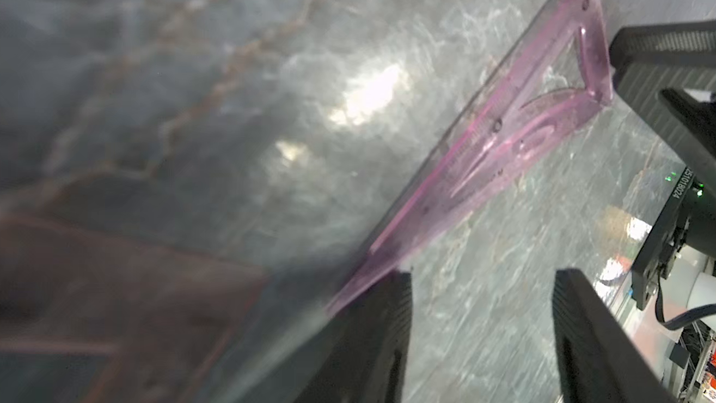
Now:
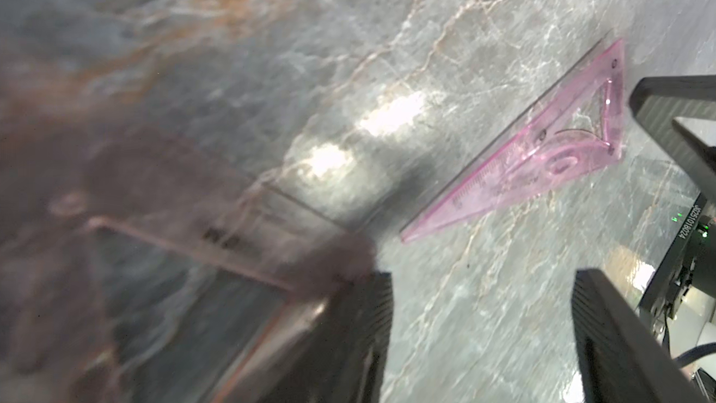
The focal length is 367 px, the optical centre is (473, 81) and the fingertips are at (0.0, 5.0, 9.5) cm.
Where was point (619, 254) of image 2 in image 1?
[607, 224]
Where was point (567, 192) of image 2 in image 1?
[541, 167]
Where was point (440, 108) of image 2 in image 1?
[341, 77]
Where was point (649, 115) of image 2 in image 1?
[632, 87]
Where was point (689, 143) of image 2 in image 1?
[680, 118]
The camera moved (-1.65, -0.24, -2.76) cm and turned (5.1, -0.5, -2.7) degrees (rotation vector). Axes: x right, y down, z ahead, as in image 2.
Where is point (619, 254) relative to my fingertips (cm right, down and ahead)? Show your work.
Match in image 1: (607, 224)
Lens distortion: small, but non-square pixels can throw off triangulation
Depth: about 23.2 cm
Right of the camera: about 9.2 cm
Down from the camera: about 10.3 cm
Offset = (right, down, depth) - fingertips = (9.2, 10.3, 23.2) - (0.0, 5.0, 9.5) = (9.2, 5.3, 13.7) cm
Would closing now pinch that exact spot? no
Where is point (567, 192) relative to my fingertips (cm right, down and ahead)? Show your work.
Match in image 1: (541, 167)
Lens distortion: small
With the camera's turn undone = (541, 167) rotated by (-5.1, 0.5, 2.7) degrees = (541, 206)
Parallax in x = 541 - 567 = -26 px
Pixels from centre = 541 - 473 = 68 px
Depth = (focal length * move right - pixels from centre * move ahead) / parallax = (367 * (-1.65) - 68 * (-2.76)) / (-26) = (-605.55 - (-187.68)) / (-26) = -417.87 / (-26) = 16.1 cm
Right of the camera: about 4.1 cm
Down from the camera: about 4.6 cm
Offset = (right, down, depth) - fingertips = (4.1, 4.6, 16.1) - (0.0, 5.0, 9.5) = (4.1, -0.4, 6.6) cm
Would closing now pinch that exact spot? no
